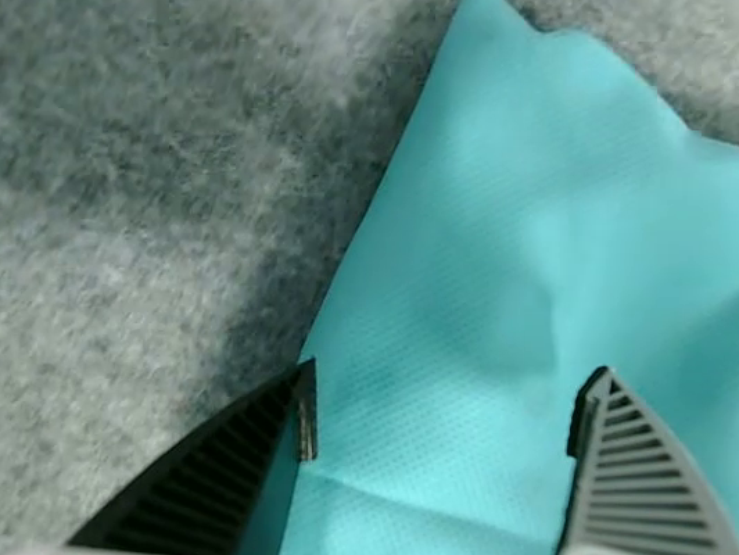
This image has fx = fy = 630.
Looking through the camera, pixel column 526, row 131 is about 145 mm away.
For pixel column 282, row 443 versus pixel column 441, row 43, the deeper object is pixel column 441, row 43.
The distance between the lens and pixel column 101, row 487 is 147 mm.
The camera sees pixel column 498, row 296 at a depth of 144 mm.
